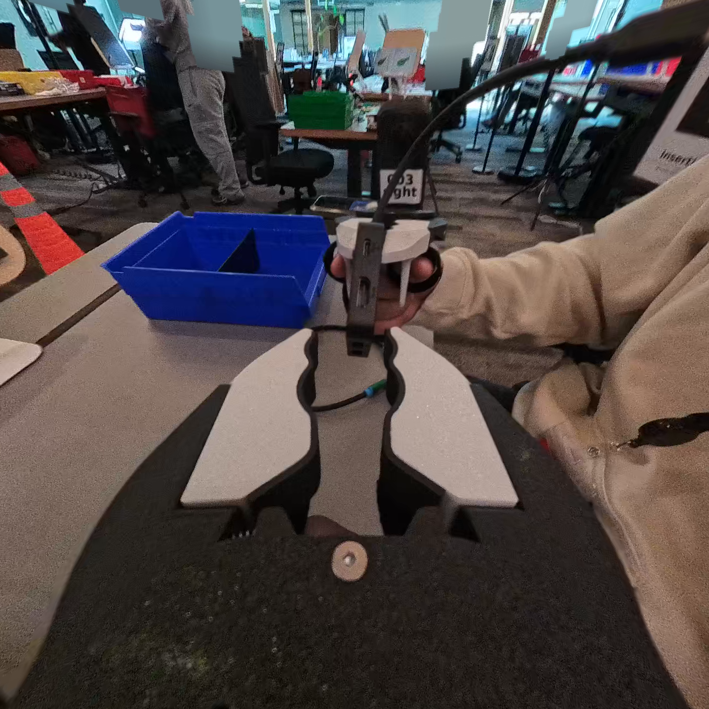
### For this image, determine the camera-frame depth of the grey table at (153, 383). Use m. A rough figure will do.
0.4

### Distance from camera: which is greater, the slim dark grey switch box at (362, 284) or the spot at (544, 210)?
spot at (544, 210)

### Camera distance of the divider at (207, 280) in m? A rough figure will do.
0.4

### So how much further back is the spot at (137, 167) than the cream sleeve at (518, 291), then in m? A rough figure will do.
2.5

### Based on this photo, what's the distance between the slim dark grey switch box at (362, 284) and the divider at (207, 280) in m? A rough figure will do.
0.3

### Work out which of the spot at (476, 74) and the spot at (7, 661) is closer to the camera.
spot at (7, 661)

